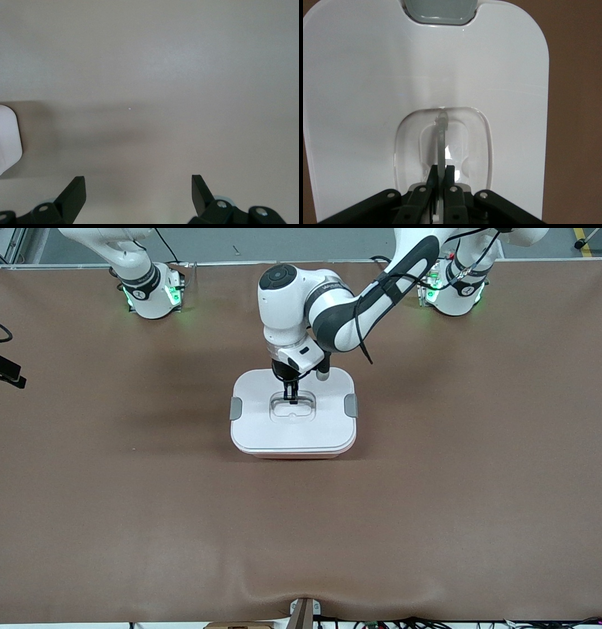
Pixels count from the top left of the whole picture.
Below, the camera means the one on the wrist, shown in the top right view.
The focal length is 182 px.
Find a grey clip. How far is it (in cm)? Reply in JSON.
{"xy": [439, 11], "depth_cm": 16.4}
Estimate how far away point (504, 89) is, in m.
0.192
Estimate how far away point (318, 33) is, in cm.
15.1
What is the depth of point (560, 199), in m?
0.407
